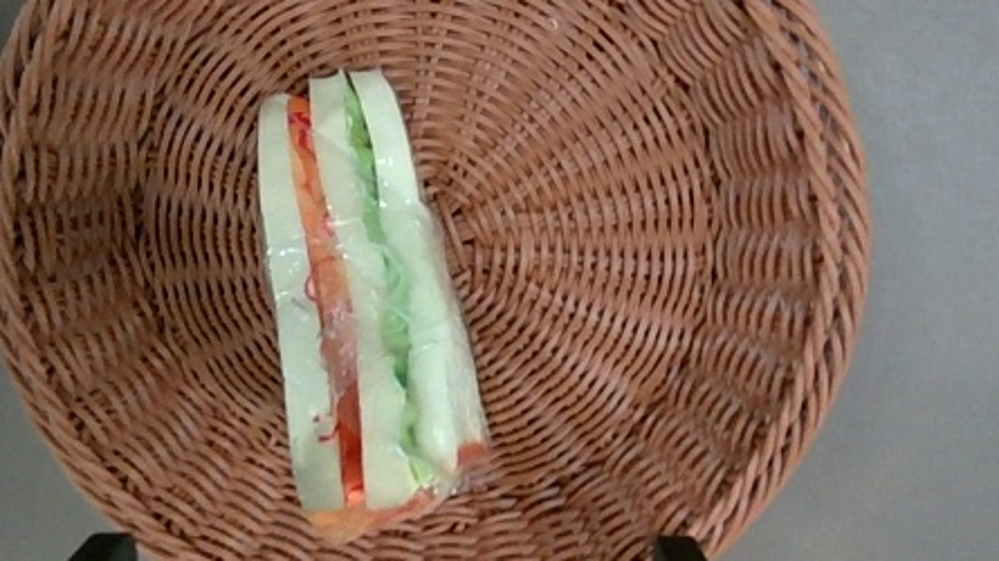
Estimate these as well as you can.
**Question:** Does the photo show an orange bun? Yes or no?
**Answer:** no

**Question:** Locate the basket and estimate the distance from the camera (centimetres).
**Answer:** (685, 169), 31.0 cm

